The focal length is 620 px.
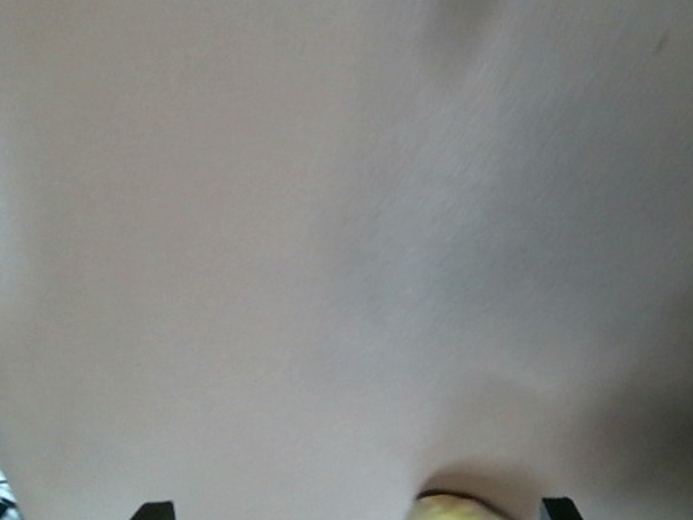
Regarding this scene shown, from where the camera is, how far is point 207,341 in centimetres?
34.1

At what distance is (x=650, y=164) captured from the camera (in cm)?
18.1

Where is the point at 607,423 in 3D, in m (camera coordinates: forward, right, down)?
(0.257, 0.114, 0.072)

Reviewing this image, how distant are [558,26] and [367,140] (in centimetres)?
7.5

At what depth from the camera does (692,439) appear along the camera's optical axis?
0.242m

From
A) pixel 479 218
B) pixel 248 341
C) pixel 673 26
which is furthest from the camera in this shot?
pixel 248 341

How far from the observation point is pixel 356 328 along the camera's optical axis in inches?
11.19

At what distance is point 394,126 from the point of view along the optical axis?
0.689 feet

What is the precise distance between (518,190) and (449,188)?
2.5cm

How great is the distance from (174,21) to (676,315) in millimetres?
204

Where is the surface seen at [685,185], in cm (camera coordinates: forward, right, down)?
(18.0, 10.4, -2.3)

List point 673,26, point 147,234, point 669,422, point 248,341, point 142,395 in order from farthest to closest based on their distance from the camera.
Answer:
point 142,395 → point 248,341 → point 147,234 → point 669,422 → point 673,26

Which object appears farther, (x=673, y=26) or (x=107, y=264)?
(x=107, y=264)

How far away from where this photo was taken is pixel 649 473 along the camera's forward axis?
26.6 cm

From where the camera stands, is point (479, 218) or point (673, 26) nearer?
point (673, 26)

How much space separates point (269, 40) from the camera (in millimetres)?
210

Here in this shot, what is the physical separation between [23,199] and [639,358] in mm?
300

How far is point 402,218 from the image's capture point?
0.233 meters

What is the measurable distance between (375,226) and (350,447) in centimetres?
16.4

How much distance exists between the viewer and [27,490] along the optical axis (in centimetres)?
65.5

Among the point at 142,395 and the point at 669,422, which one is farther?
the point at 142,395

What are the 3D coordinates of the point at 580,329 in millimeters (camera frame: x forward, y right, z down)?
(231, 91, 27)

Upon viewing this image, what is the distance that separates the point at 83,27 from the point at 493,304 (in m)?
0.187
